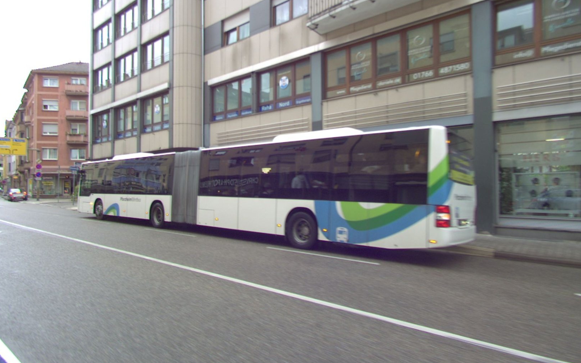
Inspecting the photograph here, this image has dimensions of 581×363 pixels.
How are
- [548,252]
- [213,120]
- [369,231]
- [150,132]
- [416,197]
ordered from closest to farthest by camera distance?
[416,197] → [369,231] → [548,252] → [213,120] → [150,132]

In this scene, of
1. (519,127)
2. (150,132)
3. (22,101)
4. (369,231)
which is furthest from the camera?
(22,101)

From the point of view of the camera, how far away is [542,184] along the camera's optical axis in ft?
35.7

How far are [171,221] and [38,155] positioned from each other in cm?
4471

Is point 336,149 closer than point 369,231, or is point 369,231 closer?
point 369,231

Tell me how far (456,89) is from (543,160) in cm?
310

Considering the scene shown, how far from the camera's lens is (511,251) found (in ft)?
27.9

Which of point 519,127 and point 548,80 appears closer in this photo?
point 548,80

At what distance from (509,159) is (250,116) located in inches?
423

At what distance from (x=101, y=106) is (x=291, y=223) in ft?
72.4

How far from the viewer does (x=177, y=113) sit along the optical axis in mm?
19179

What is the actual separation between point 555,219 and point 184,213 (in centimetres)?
1097

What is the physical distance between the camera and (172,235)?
11.2 meters

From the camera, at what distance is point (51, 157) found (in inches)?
1821

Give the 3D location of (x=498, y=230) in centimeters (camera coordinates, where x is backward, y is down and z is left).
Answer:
(-1077, 138, -604)

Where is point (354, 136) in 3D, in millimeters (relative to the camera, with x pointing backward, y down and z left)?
(-8181, -998, -1434)

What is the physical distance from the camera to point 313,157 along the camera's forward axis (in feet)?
37.0

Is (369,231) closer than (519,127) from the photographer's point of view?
Yes

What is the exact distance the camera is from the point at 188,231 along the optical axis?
12.5 meters

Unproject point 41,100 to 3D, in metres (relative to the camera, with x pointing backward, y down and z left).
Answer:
(-45.88, -10.51, 33.27)

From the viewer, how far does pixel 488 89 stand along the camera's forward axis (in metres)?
10.9

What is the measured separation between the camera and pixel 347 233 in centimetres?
810

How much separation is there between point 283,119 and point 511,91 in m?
8.47
